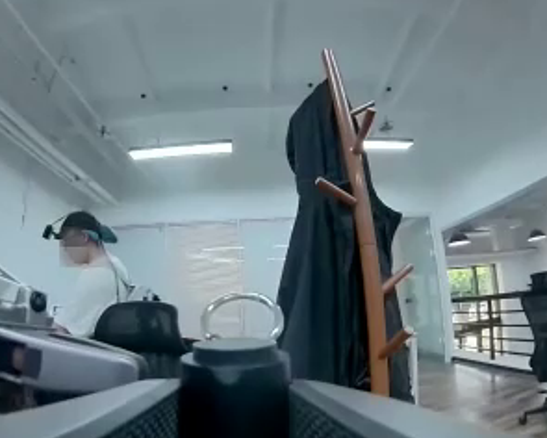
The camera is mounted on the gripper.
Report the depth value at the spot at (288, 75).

329 cm

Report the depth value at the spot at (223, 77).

321 cm

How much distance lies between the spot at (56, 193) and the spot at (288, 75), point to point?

336 cm

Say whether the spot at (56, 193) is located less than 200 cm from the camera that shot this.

no

